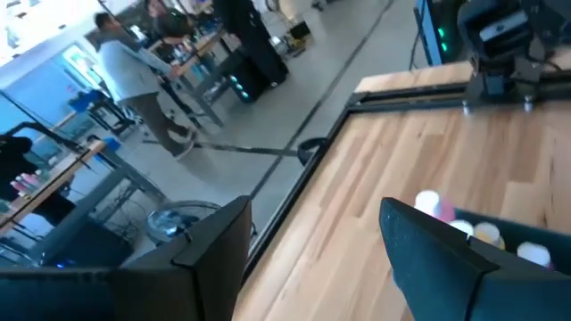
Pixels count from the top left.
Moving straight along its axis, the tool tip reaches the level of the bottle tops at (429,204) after 21.0 cm.
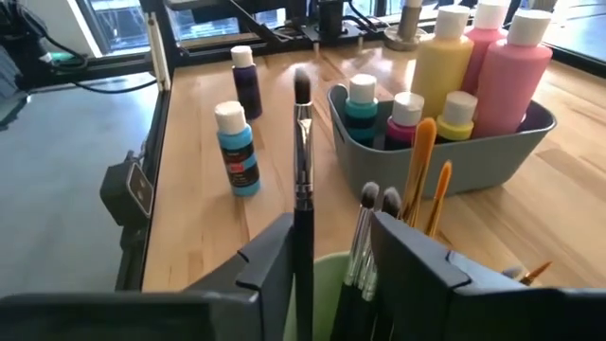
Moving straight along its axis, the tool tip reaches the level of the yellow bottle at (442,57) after 20.4 cm.
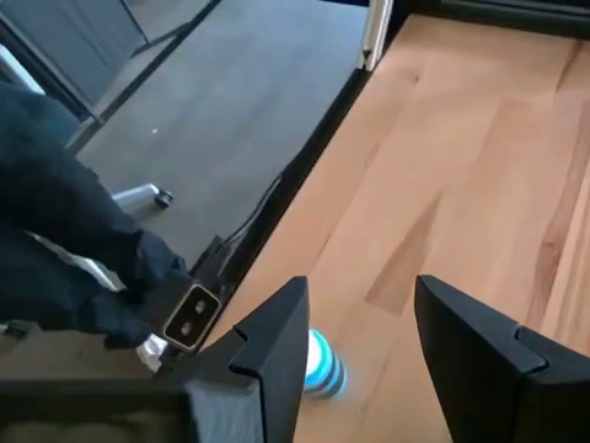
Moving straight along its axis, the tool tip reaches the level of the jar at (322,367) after 8.3 cm.
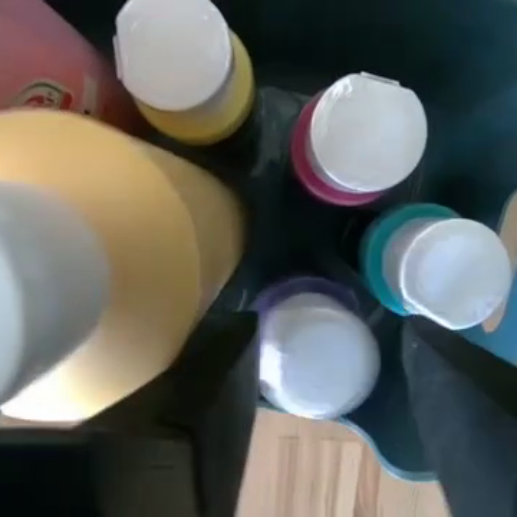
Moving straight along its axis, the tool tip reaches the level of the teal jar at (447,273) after 0.7 cm.
